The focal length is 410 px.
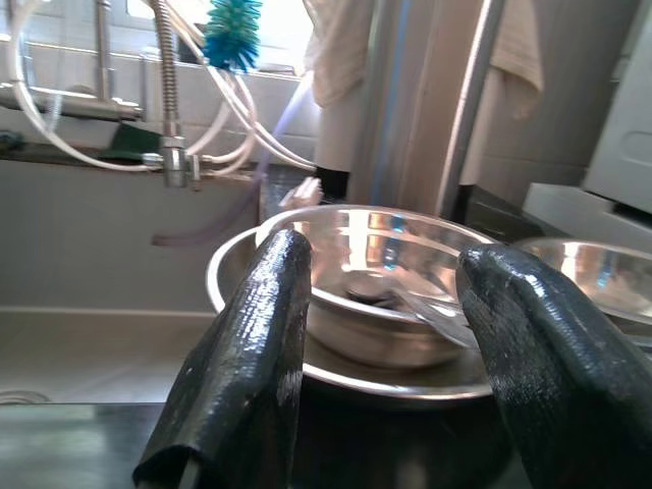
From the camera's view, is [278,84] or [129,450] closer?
[129,450]

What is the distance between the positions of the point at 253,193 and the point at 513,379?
0.498 meters

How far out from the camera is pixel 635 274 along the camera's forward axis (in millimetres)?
269

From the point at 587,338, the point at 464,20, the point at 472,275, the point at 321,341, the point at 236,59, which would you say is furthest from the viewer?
the point at 236,59

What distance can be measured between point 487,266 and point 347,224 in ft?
0.556

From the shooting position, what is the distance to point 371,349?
18.4 cm

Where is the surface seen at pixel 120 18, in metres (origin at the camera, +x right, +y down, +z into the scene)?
(-0.252, -0.266, 0.502)

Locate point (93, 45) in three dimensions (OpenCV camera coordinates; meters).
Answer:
(-0.285, -0.233, 0.500)

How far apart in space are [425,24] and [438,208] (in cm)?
15.9

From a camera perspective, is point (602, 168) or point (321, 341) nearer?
point (321, 341)

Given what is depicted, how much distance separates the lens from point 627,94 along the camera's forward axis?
471mm

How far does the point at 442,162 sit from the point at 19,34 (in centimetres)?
49.2

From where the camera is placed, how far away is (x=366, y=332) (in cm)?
18.1

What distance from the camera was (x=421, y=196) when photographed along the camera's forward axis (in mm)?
385

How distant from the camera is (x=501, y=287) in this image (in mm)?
77

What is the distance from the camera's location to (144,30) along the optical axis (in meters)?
0.532

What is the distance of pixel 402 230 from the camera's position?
0.258 meters

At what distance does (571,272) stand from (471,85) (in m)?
0.180

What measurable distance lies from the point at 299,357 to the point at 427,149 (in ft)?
1.078

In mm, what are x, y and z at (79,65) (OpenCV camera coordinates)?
(-306, -211, 507)

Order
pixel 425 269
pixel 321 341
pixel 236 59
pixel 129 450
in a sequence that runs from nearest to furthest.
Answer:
pixel 129 450, pixel 321 341, pixel 425 269, pixel 236 59

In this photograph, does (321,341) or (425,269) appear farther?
(425,269)

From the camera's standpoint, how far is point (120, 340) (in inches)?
21.48
